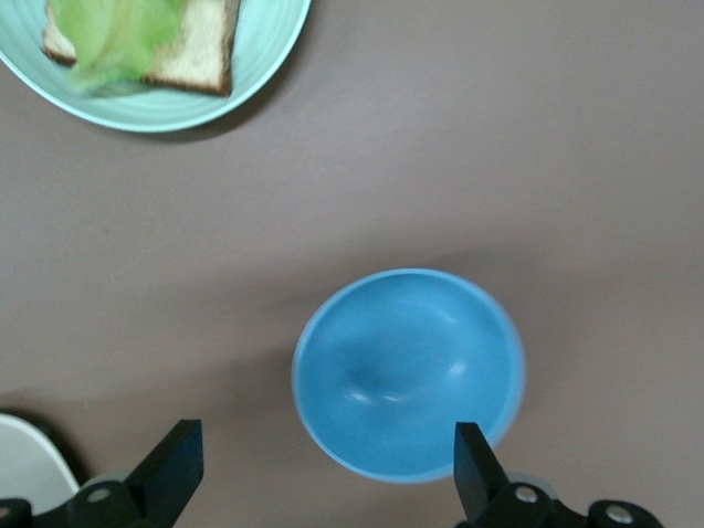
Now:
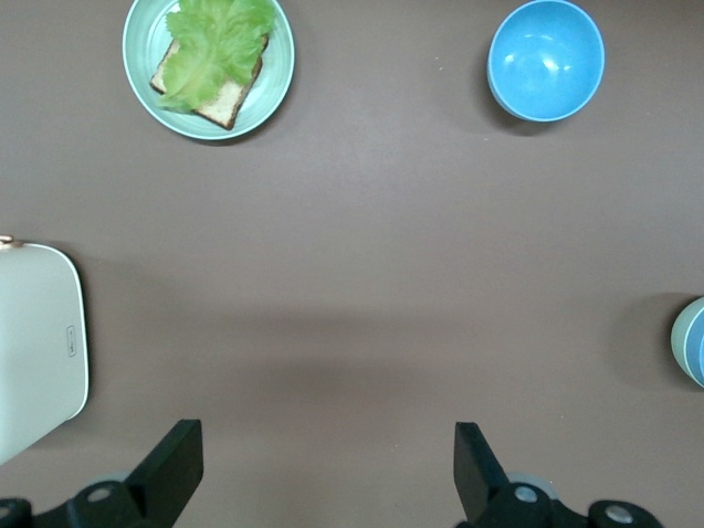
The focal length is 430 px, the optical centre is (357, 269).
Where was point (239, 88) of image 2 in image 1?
[219, 5]
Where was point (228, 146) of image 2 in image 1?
[232, 130]
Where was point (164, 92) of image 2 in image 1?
[74, 58]
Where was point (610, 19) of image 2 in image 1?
out of view
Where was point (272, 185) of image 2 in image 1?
[336, 175]
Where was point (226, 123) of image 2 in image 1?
[216, 82]
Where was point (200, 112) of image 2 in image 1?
[161, 77]
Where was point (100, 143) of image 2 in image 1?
[3, 199]
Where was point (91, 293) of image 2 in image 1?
[87, 458]
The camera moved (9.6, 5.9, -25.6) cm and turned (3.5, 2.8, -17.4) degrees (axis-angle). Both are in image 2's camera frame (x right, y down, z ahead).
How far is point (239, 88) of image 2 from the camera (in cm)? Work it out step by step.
Same point in image 1: (219, 5)
Lens distortion: small
Without the rotation = (219, 5) rotated by (-3.5, -2.8, 17.4) degrees = (281, 6)
Parallax in y = 6 - 88 = -82 px
Pixels from centre = 6 - 269 = -263 px
Depth = (focal length * move down - pixels from centre * move ahead) / parallax = (430 * 5.9 - (-263) * (-25.6)) / (-82) = (2537 - 6732.8) / (-82) = -4195.8 / (-82) = 51.2 cm
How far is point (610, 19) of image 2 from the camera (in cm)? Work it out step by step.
Same point in image 1: out of view, so can't triangulate
Depth by eye ≈ 52.9 cm
